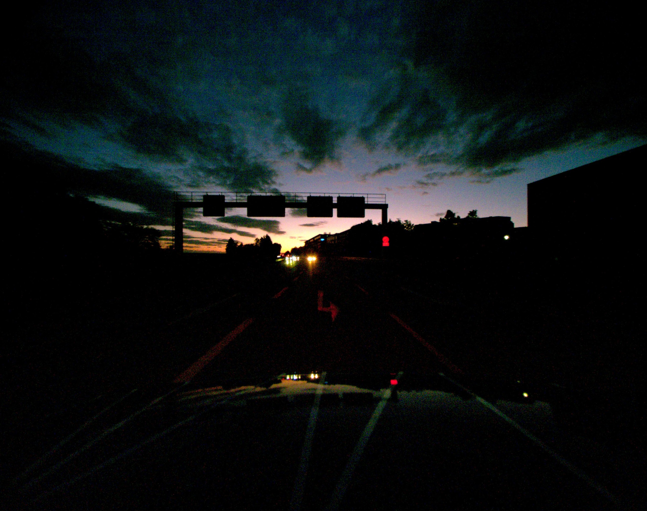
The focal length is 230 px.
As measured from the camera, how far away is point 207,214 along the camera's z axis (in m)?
23.9

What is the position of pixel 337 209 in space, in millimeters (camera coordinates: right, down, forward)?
(1381, -5190, 24430)

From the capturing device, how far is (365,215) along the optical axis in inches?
977

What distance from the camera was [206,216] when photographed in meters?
24.0

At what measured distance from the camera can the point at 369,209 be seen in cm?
2429

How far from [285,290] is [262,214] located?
1506cm

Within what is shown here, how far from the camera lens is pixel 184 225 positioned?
24.0 m

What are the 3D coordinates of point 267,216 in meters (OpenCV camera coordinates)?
(-6.05, -4.41, 24.24)

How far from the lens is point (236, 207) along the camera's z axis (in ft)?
77.4

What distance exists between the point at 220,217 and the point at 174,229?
4.47 meters

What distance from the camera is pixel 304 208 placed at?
23882 millimetres

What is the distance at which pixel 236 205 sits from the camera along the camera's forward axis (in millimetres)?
23168

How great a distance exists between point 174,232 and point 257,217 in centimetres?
832

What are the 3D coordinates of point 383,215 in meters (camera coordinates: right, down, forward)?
(6.16, -4.49, 23.87)

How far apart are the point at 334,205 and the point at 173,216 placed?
53.8ft

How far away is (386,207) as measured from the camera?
78.1ft
